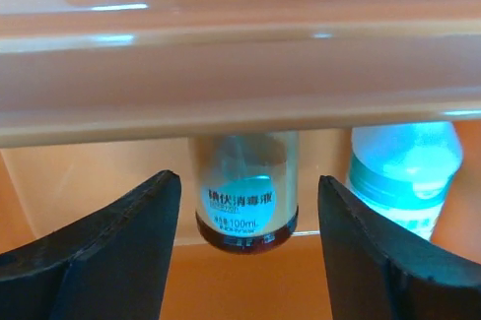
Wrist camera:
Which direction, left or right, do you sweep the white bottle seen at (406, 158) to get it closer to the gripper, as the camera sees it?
Left.
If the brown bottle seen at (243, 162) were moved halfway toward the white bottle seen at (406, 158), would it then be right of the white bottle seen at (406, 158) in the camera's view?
No.
